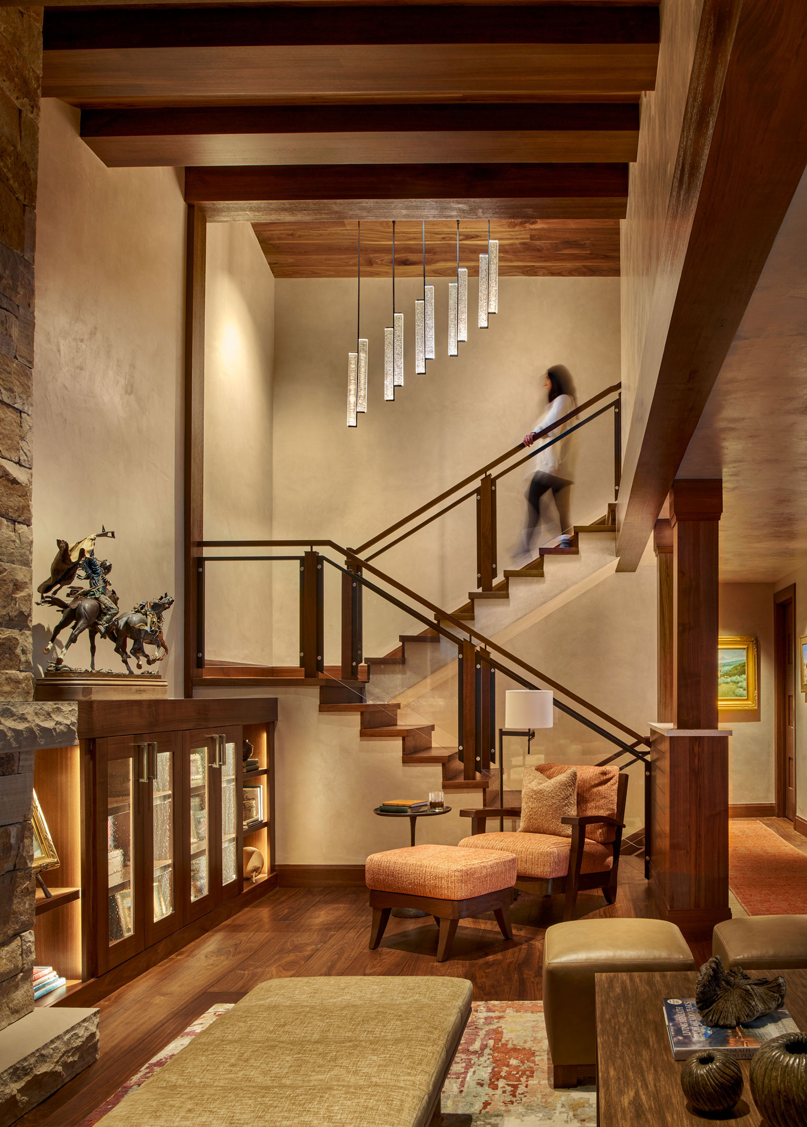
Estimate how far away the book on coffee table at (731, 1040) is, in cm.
232.2
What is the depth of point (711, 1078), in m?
1.941
